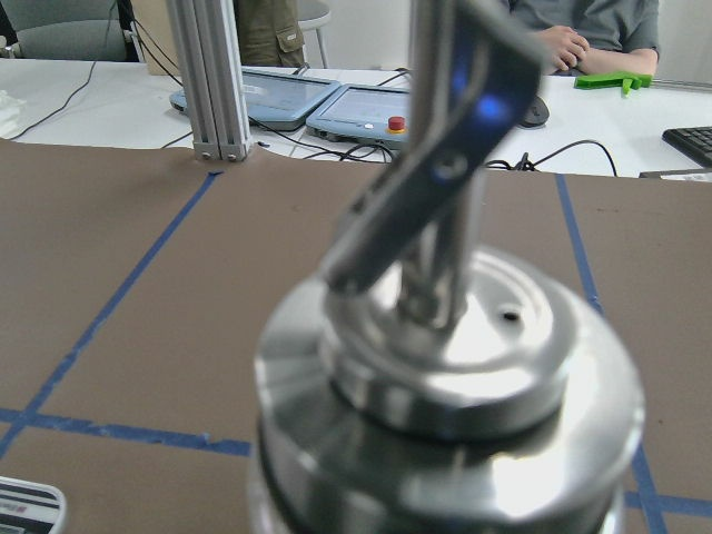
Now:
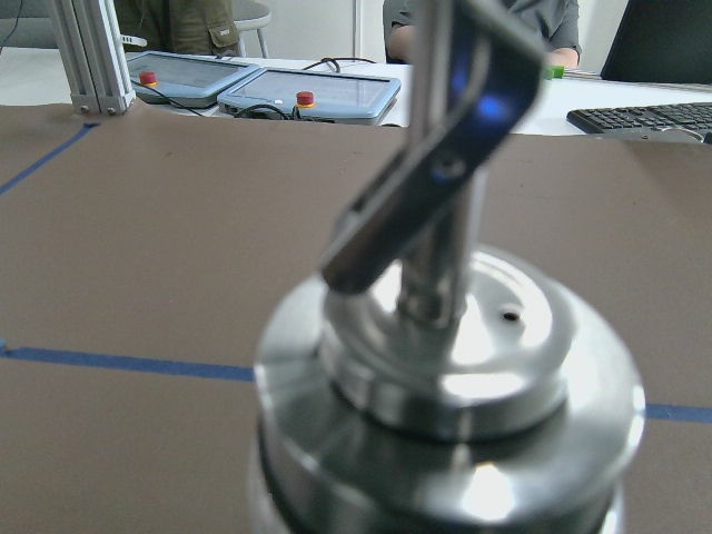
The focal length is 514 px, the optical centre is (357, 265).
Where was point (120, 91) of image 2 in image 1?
[241, 139]
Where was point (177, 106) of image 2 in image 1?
[266, 129]
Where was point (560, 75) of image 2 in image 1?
[647, 83]
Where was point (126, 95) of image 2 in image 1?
[246, 141]
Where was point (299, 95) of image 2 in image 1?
[391, 120]
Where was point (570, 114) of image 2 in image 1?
[666, 133]
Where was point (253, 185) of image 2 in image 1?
hidden
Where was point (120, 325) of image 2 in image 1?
hidden
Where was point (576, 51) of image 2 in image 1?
[656, 52]
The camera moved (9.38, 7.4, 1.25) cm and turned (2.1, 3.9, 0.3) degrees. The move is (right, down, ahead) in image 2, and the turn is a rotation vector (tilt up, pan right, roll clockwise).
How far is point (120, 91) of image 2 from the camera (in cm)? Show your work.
In image 1: (241, 139)
Lens distortion: small
Corrected for the turn = (241, 139) rotated by (-2.1, -3.9, -0.3) degrees = (204, 157)
Disparity in x = 204 - 120 = 84 px
Pixels from centre = 204 - 357 = -153 px
Depth = (focal length * move right - pixels from centre * move ahead) / disparity = (514 * 9.38 - (-153) * 1.25) / 84 = (4821.32 - (-191.25)) / 84 = 5012.57 / 84 = 59.7 cm
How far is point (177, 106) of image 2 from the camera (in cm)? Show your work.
In image 1: (266, 129)
Lens distortion: small
Corrected for the turn = (266, 129) rotated by (-2.1, -3.9, -0.3) degrees = (230, 148)
Disparity in x = 230 - 177 = 53 px
Pixels from centre = 230 - 357 = -127 px
Depth = (focal length * move right - pixels from centre * move ahead) / disparity = (514 * 9.38 - (-127) * 1.25) / 53 = (4821.32 - (-158.75)) / 53 = 4980.07 / 53 = 94.0 cm
